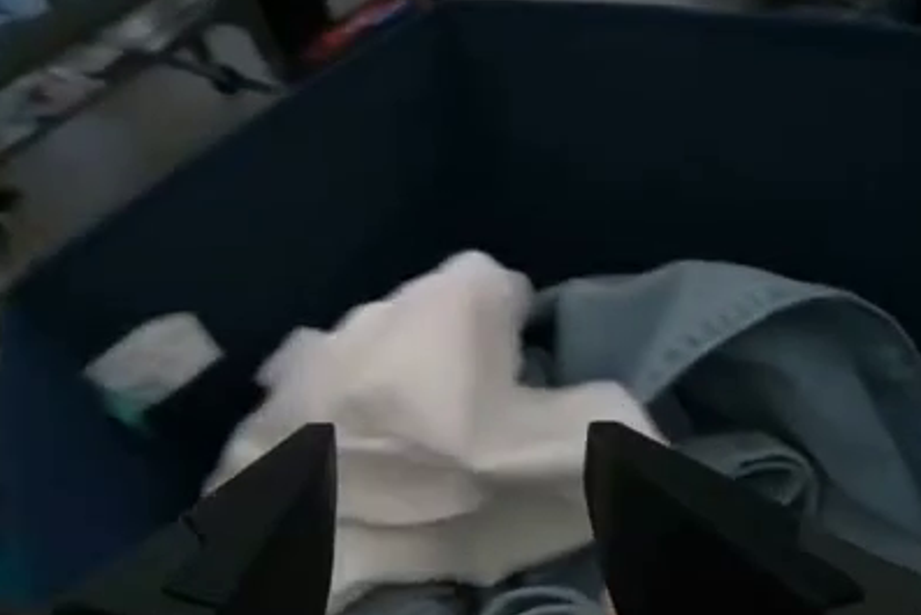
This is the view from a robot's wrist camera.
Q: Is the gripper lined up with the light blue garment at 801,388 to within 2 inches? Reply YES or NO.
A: NO
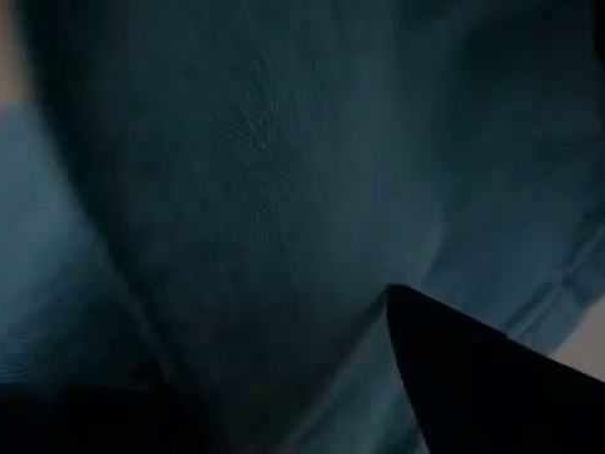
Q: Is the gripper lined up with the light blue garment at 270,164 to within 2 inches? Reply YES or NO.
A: YES
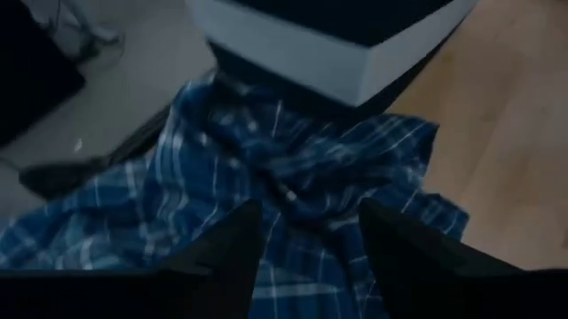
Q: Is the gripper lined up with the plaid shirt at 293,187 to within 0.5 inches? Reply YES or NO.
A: NO
